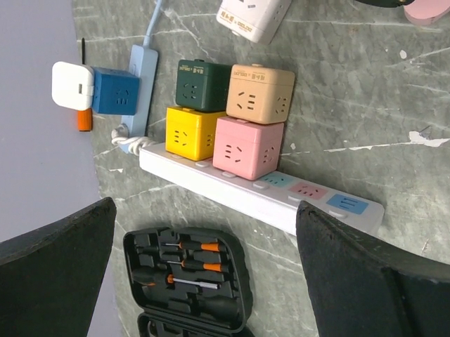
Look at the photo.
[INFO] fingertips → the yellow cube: 24 cm
